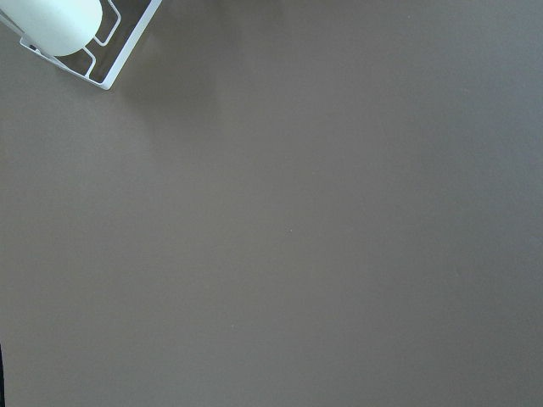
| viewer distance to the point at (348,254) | 399 mm |
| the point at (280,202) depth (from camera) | 417 mm |
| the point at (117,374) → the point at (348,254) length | 270 mm |
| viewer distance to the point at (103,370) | 414 mm |
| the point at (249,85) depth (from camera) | 444 mm |
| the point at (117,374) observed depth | 411 mm |
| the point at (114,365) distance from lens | 413 mm |
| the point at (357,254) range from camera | 397 mm |
